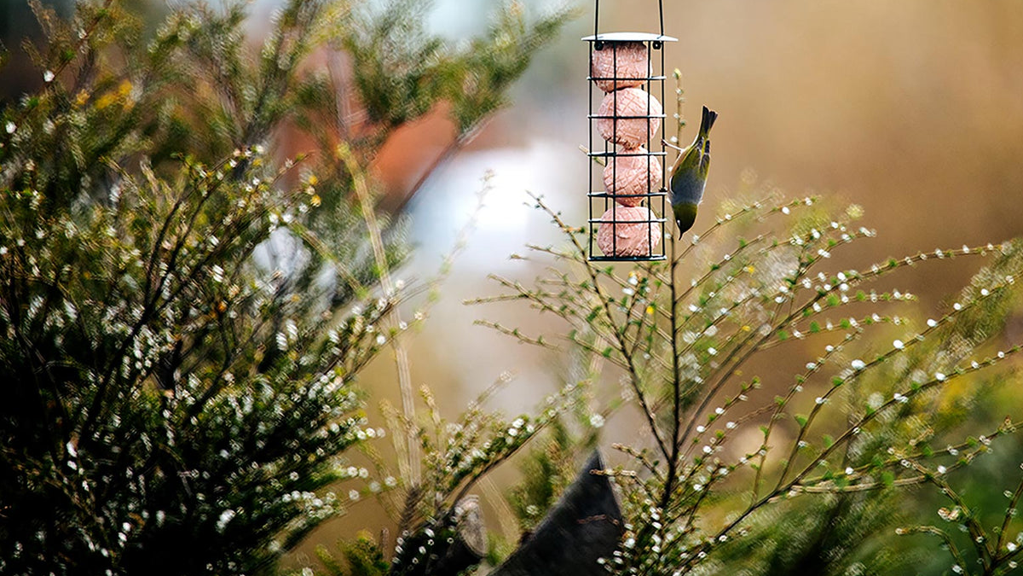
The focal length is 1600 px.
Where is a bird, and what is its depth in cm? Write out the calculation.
Position in the image: (691, 174)
Edge pixels: (679, 235), (707, 108)
Size in the image = √((707 − 679)² + (235 − 108)²) = 130 px
True size ≈ 11.6 cm
Distance from the camera = focal length × true size / size in the image = 1600 × 11.6 / 130 = 142.8 cm
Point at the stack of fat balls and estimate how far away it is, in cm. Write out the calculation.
Position in the image: (636, 158)
Edge pixels: (623, 43), (654, 253)
Size in the image = √((654 − 623)² + (253 − 43)²) = 212 px
True size ≈ 20.2 cm
Distance from the camera = focal length × true size / size in the image = 1600 × 20.2 / 212 = 152.5 cm
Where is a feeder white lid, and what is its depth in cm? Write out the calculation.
Position in the image: (628, 37)
Edge pixels: (581, 37), (677, 37)
Size in the image = 677 − 581 = 96 px
True size ≈ 8.9 cm
Distance from the camera = focal length × true size / size in the image = 1600 × 8.9 / 96 = 148.3 cm
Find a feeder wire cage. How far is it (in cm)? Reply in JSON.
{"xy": [627, 135], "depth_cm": 152.6}
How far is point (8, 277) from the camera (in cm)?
137.4
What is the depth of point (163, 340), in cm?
142.3
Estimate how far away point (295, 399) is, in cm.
141.5
